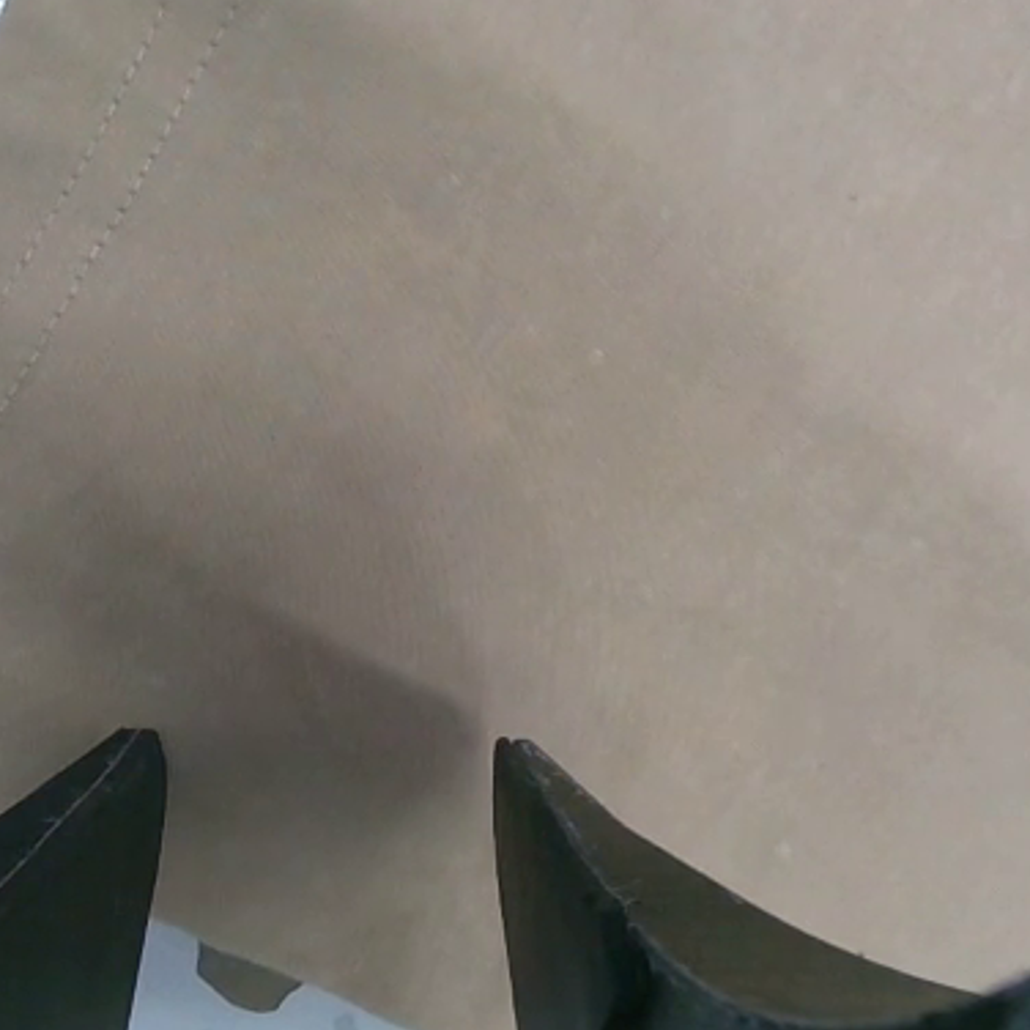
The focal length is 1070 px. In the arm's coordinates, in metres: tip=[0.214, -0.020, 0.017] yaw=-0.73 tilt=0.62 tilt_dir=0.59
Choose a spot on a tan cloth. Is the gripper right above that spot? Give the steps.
Tan cloth: at (669, 349)
Going straight down, the gripper lands at: (318, 739)
Gap right in the image ≈ 0.050 m
Gap up in the image ≈ 0.055 m
Image right, in the arm's axes = (cos(yaw), sin(yaw)) = (cos(-0.73), sin(-0.73)) = (0.745, -0.667)
Image up, in the arm's axes = (-sin(yaw), cos(yaw)) = (0.667, 0.745)
Move = gap right · image right + gap up · image up = 0.050 · (0.745, -0.667) + 0.055 · (0.667, 0.745) = (0.074, 0.008) m
Target = tip + move = (0.214, -0.020) + (0.074, 0.008) = (0.288, -0.012) m
Distance to move = √(0.074² + 0.008²) = 0.074 m
Lined up (within 0.02 m)? 0.074 ≥ 0.02, so no
